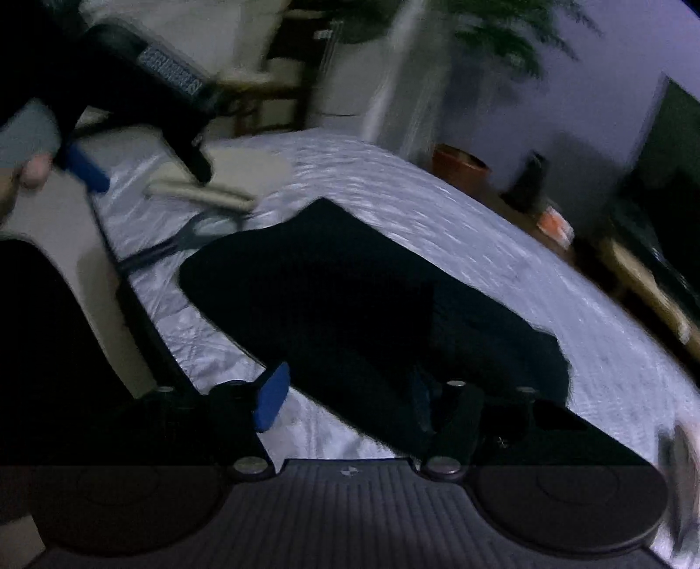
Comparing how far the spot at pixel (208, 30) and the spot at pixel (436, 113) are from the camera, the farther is the spot at pixel (208, 30).
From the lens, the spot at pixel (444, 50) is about ninety-seven centimetres away.
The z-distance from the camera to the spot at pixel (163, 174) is thirty-seven centimetres.
